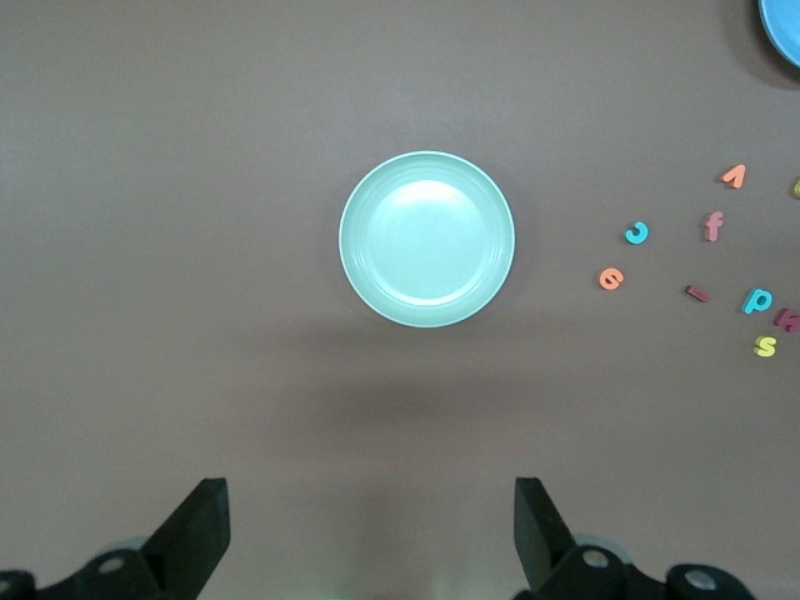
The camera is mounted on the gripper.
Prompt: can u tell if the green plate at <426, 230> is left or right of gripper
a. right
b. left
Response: a.

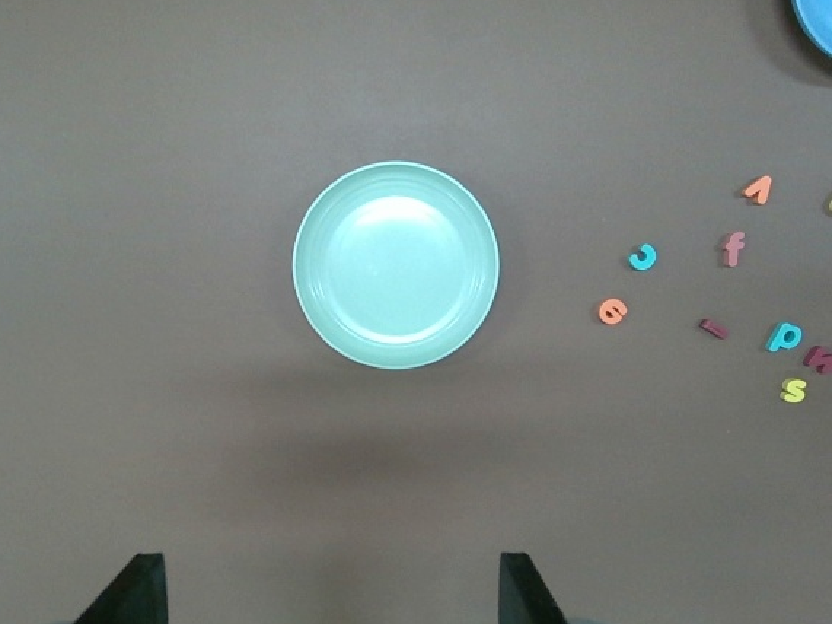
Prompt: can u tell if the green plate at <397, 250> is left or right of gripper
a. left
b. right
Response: b.

